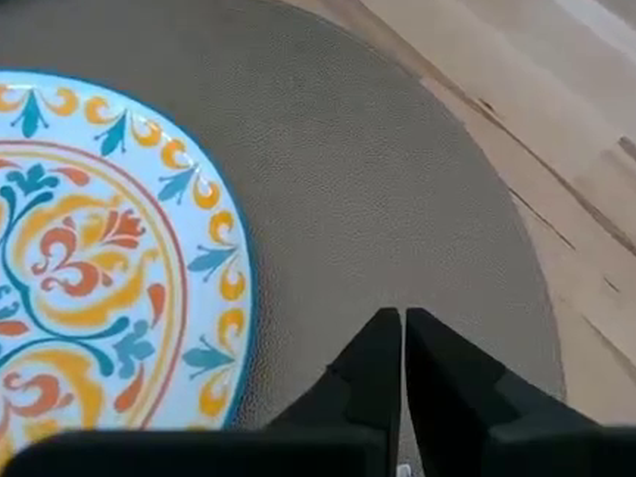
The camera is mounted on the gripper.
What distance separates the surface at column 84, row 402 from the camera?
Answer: approx. 0.164m
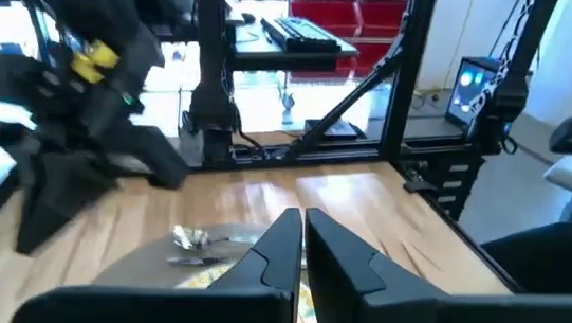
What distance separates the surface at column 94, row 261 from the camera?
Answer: approx. 0.467m
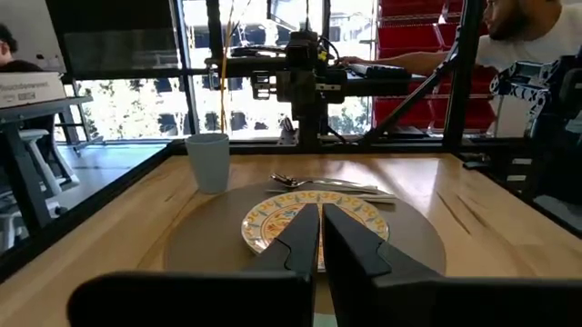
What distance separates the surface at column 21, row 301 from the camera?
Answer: approx. 0.314m
